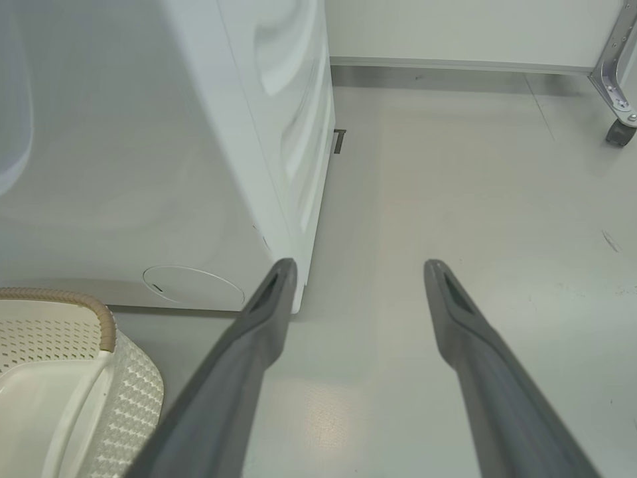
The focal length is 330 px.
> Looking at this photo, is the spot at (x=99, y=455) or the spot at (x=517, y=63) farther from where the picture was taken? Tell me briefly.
That would be the spot at (x=517, y=63).
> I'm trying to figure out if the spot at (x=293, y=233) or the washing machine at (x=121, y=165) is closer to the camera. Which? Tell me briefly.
The washing machine at (x=121, y=165), it seems.
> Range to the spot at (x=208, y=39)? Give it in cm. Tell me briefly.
It's about 17.2 cm away.
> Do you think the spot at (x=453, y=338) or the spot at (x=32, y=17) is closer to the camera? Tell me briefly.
The spot at (x=453, y=338) is closer to the camera.
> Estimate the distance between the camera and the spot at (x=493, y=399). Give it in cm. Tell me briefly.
I'd estimate 6.0 cm.
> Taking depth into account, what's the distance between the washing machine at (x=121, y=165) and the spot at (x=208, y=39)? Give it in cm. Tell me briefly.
That's roughly 10.4 cm.
